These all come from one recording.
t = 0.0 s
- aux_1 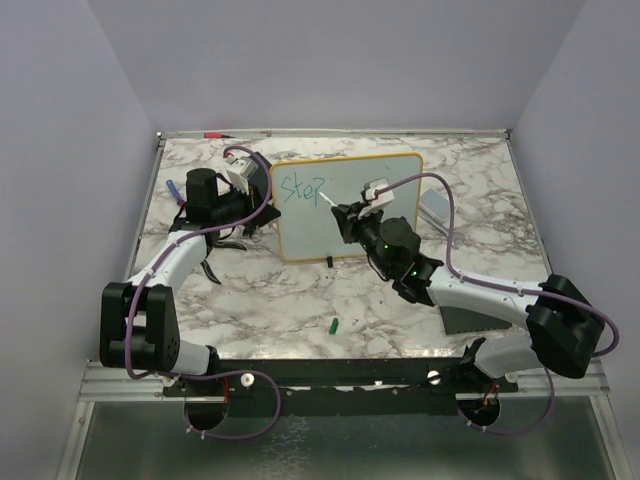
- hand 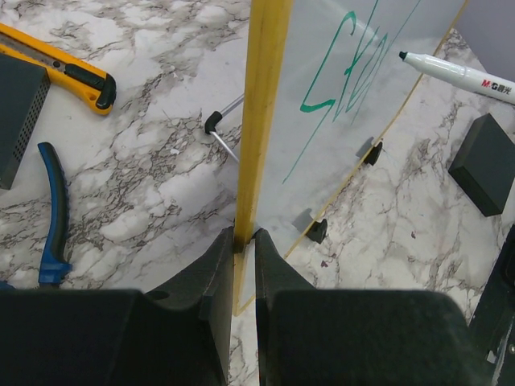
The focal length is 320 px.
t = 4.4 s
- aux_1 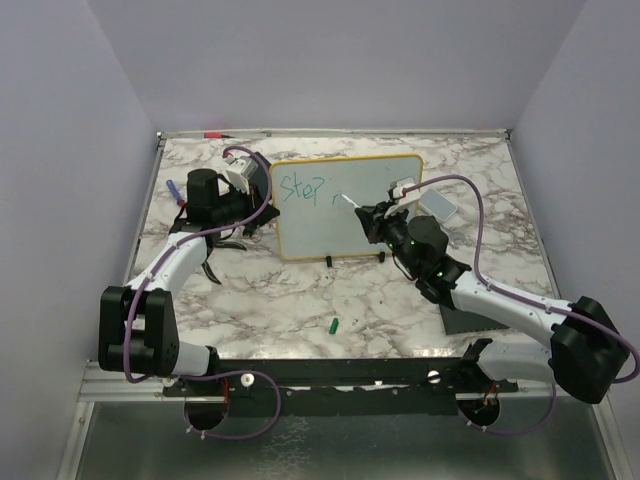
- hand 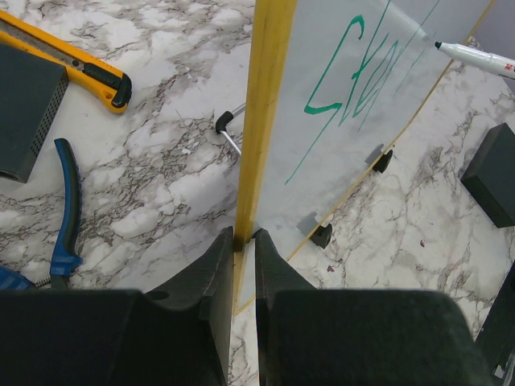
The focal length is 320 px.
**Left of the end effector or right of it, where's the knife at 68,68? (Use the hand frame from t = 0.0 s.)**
left

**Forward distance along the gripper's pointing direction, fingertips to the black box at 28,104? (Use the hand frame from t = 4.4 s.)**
13 centimetres

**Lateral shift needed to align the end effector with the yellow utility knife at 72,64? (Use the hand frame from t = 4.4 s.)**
left: 16 centimetres

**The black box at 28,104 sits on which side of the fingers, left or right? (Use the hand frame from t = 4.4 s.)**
left

